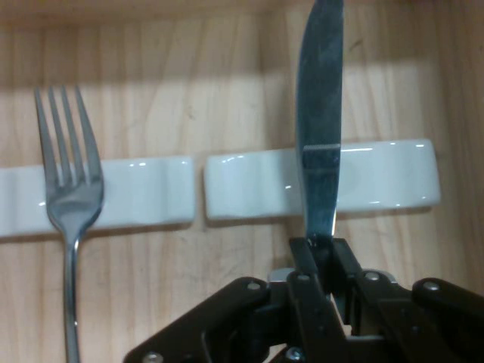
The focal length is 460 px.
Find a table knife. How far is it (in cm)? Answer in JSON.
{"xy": [321, 151], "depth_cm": 17.9}
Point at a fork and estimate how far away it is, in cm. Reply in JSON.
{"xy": [70, 182], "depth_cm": 22.3}
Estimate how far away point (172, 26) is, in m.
0.247
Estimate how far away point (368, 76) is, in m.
0.240
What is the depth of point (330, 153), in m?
0.178
